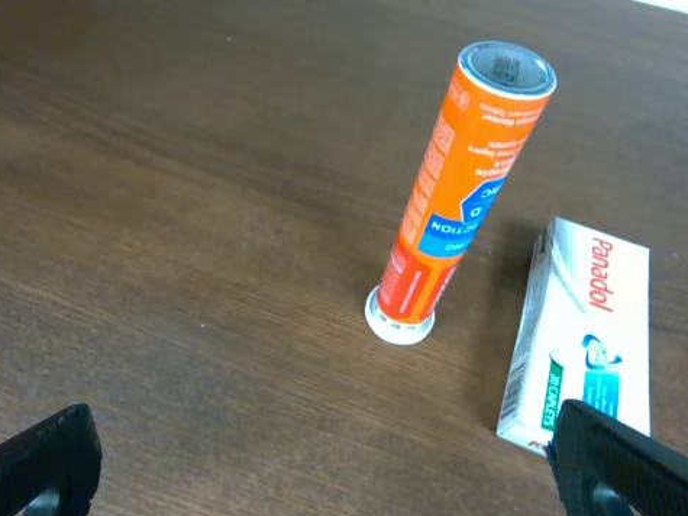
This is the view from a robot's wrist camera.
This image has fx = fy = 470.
Question: Would the orange cylindrical tube survive a crop that discards the right half of the image?
Answer: No.

Question: To reach the orange cylindrical tube from the image centre, should the gripper move away from or towards the image's right edge?
Answer: Towards.

Question: If the white Panadol box at (581,355) were pushed to the right in the image, would it end up nearer the photo's centre?
Answer: No.

Question: To tow the white Panadol box at (581,355) toward the nearer side edge of the picture, do you pull it left?
Answer: No.

